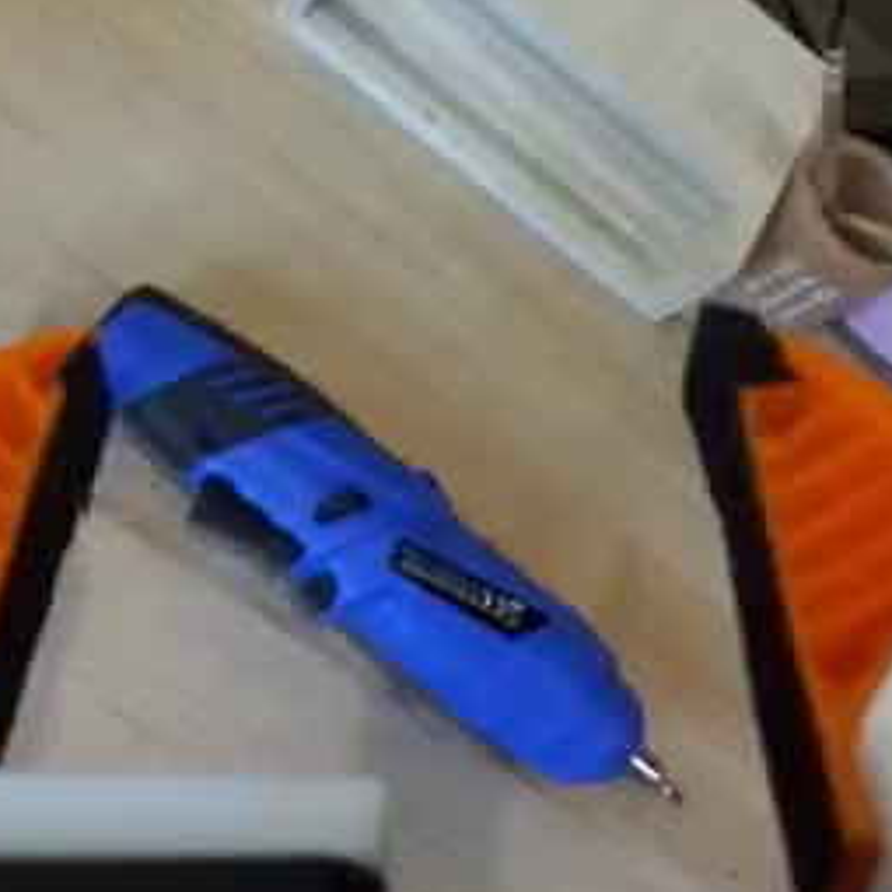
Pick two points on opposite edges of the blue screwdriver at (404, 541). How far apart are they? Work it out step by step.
Actual span ≈ 5.0 cm
Endpoints: (340, 627), (443, 490)
Span in the image = √((443 - 340)² + (627 - 490)²) = 171 px
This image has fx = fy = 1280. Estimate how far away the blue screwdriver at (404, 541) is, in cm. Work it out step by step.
Distance = focal length · actual span / span in the image = 1280 · 5.0 / 171 = 37.4 cm
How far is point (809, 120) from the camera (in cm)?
47.5
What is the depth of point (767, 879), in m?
0.411
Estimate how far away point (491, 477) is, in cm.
42.9
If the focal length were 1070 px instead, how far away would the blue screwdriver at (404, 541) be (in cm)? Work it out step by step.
Distance = focal length · actual span / span in the image = 1070 · 5.0 / 171 = 31.3 cm
